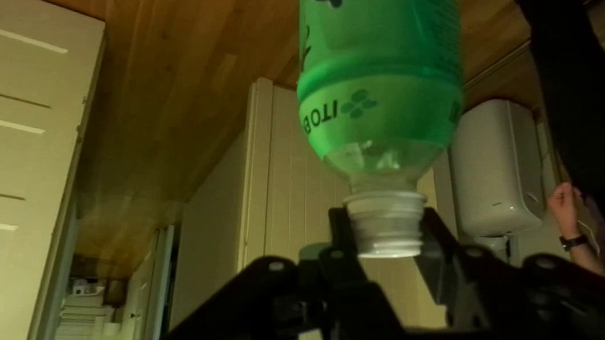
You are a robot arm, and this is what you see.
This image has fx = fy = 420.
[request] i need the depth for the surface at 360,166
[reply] I'd estimate 15 centimeters.
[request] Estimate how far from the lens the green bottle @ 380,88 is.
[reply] Around 14 centimeters.
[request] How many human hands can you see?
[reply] one
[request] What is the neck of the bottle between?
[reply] It is between your black gripper fingers.
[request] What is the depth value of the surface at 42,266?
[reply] That's 140 centimeters.
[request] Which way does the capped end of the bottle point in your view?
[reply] downwards
